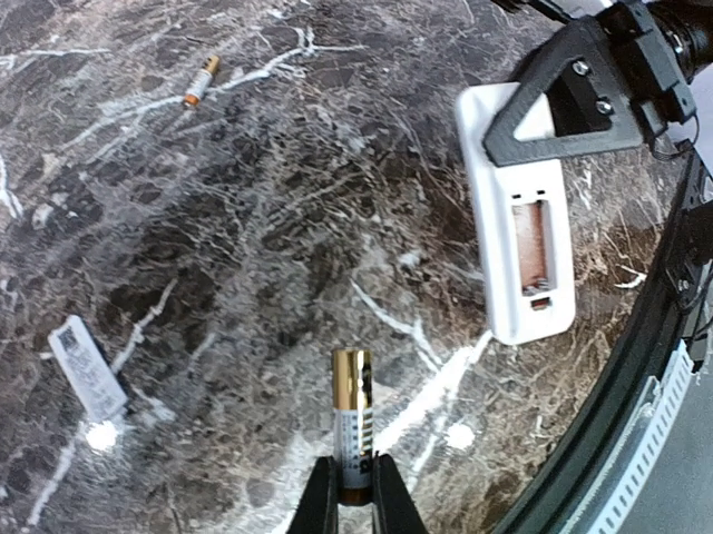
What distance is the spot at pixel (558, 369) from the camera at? The depth is 23.3cm.
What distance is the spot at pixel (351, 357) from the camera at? The depth is 9.4cm.
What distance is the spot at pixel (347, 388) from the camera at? The depth is 9.2cm.
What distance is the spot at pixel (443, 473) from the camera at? The depth is 19.6cm.
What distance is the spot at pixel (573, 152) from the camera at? The depth is 14.8cm.
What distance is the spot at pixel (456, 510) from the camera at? The depth is 19.2cm.
